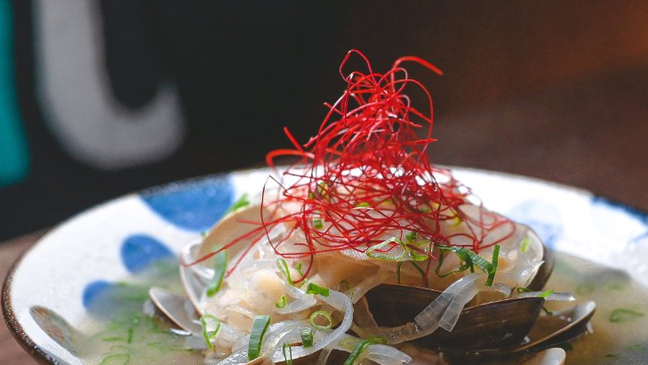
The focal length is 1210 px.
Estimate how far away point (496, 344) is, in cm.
39.5
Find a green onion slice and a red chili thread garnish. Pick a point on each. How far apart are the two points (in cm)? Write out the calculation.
Green onion slice: at (471, 261), depth ≈ 39.5 cm
Red chili thread garnish: at (370, 175), depth ≈ 43.3 cm
Gap in the image plane ≈ 4.4 cm
Depth gap = 43.3 - 39.5 = 3.8 cm
Distance = √(gap in the image plane² + depth gap²) = √(4.4² + 3.8²) = 5.8 cm
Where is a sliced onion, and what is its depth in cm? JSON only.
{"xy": [449, 304], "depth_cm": 38.5}
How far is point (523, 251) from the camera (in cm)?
42.3
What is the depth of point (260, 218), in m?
0.438
